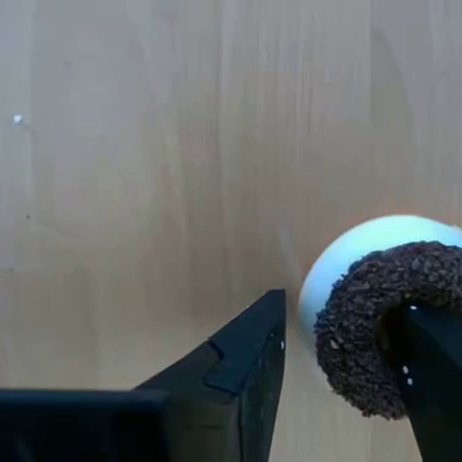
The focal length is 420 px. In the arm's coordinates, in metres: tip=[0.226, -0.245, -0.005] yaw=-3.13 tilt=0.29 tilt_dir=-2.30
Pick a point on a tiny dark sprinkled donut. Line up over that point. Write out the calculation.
Tiny dark sprinkled donut: pixel (352, 321)
Spot straight below the gripper: (324, 307)
Gap right in the image ≈ 0.001 m
Gap up in the image ≈ 0.003 m
Image right, in the arm's axes = (cos(yaw), sin(yaw)) = (cos(-3.13), sin(-3.13)) = (-1.000, -0.012)
Image up, in the arm's axes = (-sin(yaw), cos(yaw)) = (0.012, -1.000)
Move = gap right * image right + gap up * image up = 0.001 * (-1.000, -0.012) + 0.003 * (0.012, -1.000) = (-0.001, -0.003) m
Goal = tip + move = (0.226, -0.245) + (-0.001, -0.003) = (0.225, -0.248) m
Length of the move = sqrt((-0.001)^2 + (-0.003)^2) = 0.003 m
Lined up to begin with (within 0.02 m)? 0.003 < 0.02, so yes
